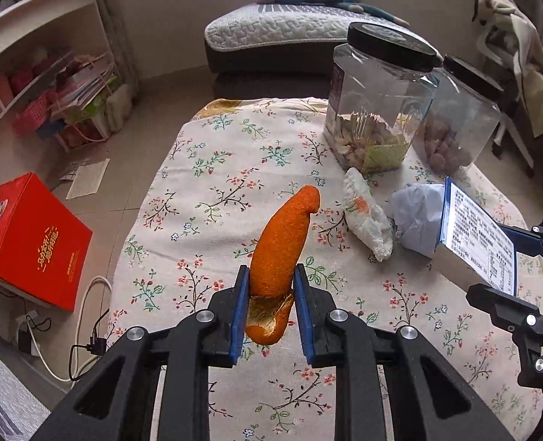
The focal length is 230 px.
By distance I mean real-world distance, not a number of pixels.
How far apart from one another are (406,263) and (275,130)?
0.751 ft

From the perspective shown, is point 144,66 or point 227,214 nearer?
point 227,214

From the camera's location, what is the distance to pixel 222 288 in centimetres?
19.8

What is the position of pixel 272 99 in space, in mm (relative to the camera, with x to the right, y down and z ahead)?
(1, -190, 331)

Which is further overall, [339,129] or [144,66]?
[144,66]

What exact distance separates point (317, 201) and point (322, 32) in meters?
0.433

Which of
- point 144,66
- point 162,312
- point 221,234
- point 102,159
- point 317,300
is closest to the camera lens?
point 317,300

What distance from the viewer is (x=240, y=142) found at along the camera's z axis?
288 millimetres

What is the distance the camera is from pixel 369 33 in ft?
0.445

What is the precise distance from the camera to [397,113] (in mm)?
188

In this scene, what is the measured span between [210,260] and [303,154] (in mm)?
165

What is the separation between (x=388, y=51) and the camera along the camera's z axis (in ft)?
0.440

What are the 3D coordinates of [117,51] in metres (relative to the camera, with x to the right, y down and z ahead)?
(-0.691, -0.754, 0.647)

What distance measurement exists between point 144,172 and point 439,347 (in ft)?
2.616

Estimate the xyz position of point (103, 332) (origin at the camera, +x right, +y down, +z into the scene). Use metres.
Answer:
(-0.388, 0.261, 0.385)

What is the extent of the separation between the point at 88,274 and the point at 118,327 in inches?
17.81

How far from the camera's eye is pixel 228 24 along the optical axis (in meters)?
0.356

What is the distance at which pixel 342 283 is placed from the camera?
19.5 cm

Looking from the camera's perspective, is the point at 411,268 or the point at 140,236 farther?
the point at 140,236

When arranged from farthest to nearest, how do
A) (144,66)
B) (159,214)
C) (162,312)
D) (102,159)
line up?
(144,66) → (102,159) → (159,214) → (162,312)

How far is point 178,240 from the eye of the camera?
225 mm

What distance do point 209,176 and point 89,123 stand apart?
0.872 meters

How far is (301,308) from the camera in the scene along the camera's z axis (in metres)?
0.086
